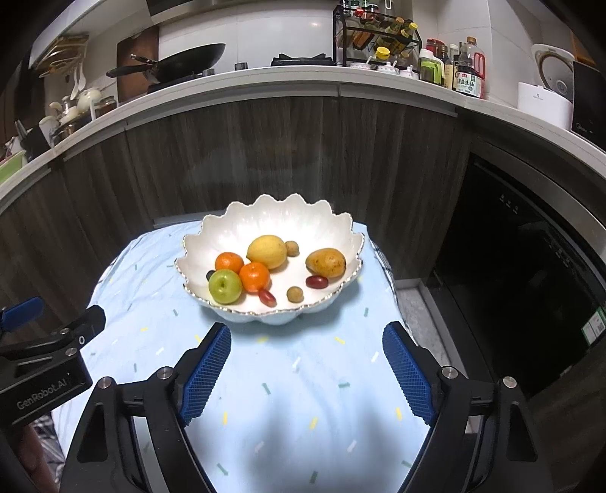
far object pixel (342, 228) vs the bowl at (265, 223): The bowl at (265, 223).
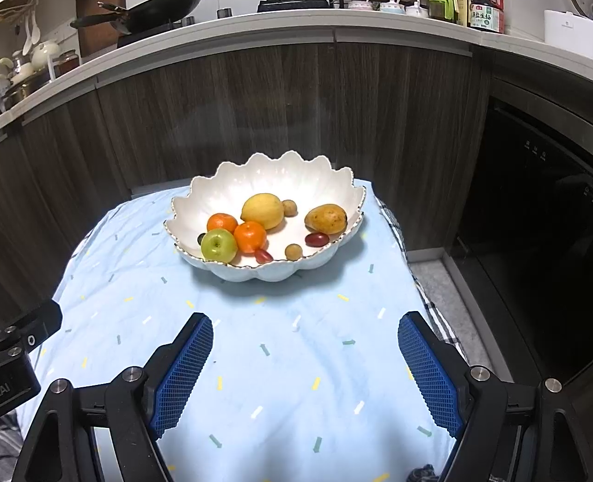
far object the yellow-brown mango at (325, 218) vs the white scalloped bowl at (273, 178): The white scalloped bowl.
